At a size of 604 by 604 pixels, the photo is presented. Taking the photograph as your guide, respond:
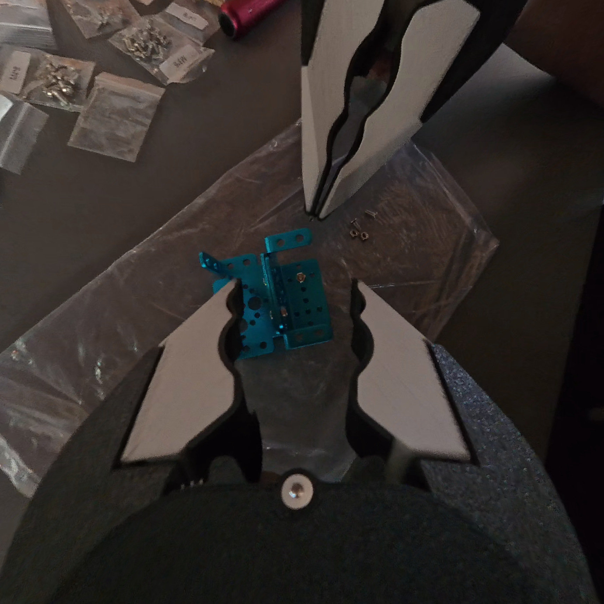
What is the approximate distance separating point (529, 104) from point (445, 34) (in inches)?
8.39

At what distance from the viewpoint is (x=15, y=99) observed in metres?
0.164

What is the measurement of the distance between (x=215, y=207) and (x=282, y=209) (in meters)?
0.043

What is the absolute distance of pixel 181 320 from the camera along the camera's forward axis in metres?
0.160

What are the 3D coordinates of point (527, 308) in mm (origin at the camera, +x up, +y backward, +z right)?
(-5, -208, 166)

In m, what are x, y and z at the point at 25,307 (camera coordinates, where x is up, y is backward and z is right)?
(-0.003, -0.147, -0.145)

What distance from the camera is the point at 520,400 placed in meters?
0.189

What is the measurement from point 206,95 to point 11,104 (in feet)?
0.359

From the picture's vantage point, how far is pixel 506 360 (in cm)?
19.4

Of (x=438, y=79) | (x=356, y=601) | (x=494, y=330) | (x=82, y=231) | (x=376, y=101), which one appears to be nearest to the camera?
(x=356, y=601)

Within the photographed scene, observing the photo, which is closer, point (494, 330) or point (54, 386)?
point (54, 386)

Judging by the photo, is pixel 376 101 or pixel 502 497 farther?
pixel 376 101

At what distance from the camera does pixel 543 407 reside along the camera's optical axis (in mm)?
191

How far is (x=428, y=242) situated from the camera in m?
0.205

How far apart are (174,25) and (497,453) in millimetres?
302

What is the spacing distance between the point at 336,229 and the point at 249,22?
164mm

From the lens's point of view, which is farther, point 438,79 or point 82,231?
point 82,231

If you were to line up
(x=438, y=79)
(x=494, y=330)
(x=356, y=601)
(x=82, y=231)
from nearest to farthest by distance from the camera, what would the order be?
(x=356, y=601), (x=438, y=79), (x=82, y=231), (x=494, y=330)

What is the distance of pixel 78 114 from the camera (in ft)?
0.585

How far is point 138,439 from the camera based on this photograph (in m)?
0.063

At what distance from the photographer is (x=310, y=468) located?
0.154 m

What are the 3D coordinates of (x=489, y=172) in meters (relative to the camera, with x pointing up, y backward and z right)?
(0.104, -0.232, 0.153)

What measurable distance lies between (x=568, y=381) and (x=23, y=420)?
0.326 meters
